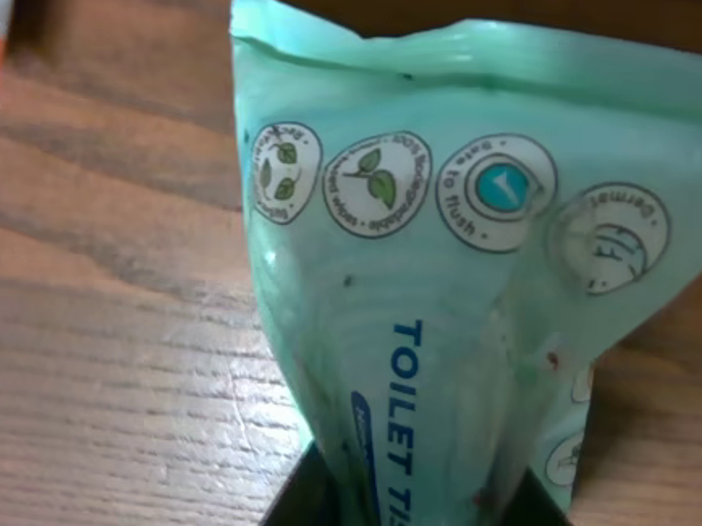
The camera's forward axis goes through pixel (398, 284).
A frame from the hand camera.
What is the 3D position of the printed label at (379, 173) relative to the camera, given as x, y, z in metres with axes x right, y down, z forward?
(-0.003, -0.017, 0.083)
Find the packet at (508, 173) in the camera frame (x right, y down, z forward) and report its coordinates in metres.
(0.017, -0.017, 0.083)
